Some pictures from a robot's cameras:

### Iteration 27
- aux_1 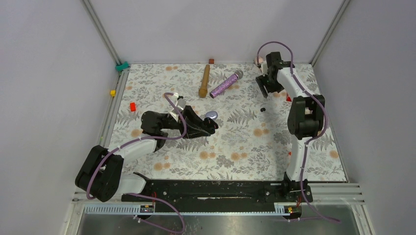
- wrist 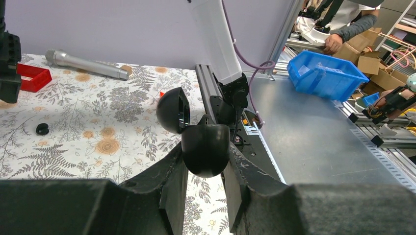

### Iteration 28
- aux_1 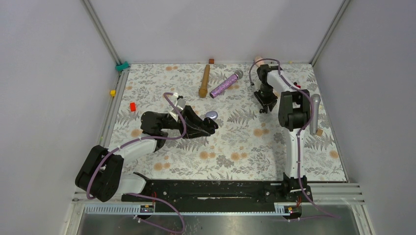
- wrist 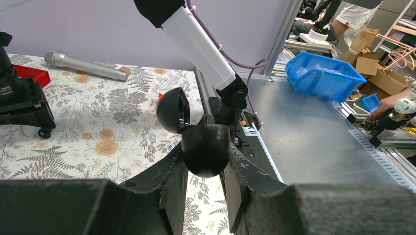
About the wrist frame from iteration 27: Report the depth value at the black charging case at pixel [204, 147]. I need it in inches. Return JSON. {"answer_in": 3.7}
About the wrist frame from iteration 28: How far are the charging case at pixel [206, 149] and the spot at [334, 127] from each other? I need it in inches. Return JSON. {"answer_in": 27.9}
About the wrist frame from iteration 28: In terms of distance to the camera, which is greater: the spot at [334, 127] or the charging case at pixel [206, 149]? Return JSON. {"answer": "spot at [334, 127]"}
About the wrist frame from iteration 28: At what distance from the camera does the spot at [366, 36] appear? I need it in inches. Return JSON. {"answer_in": 108.5}
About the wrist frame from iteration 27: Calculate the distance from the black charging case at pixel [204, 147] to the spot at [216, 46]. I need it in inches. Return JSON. {"answer_in": 13.4}
